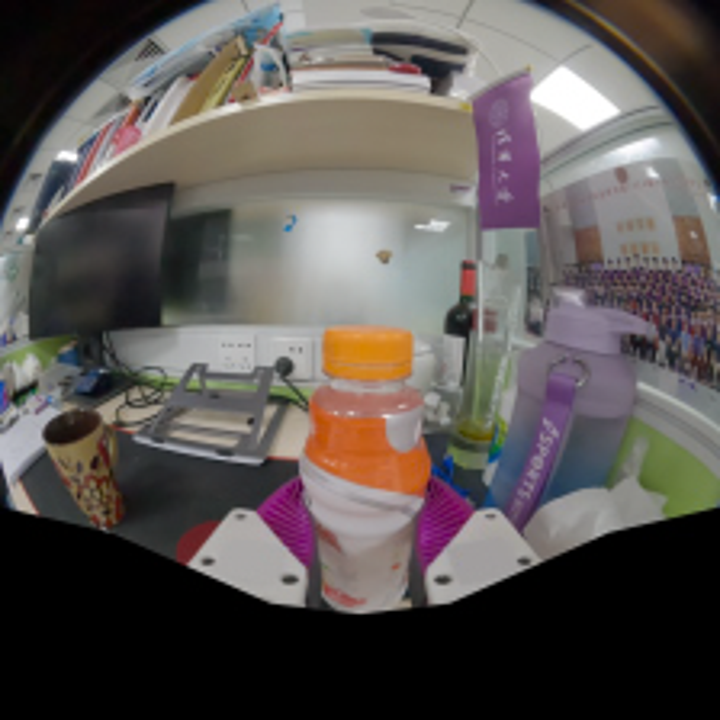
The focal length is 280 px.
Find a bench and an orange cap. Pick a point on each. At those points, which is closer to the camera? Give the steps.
Bench: at (194, 474), depth ≈ 27.6 cm
Orange cap: at (368, 355), depth ≈ 9.4 cm
Compare the depths: 9.4 < 27.6
Closer: orange cap
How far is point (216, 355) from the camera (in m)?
0.525
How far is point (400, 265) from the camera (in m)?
0.522
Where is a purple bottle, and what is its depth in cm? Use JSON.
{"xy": [567, 403], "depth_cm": 12.8}
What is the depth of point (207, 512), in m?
0.219
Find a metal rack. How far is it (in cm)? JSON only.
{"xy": [204, 419], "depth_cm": 42.6}
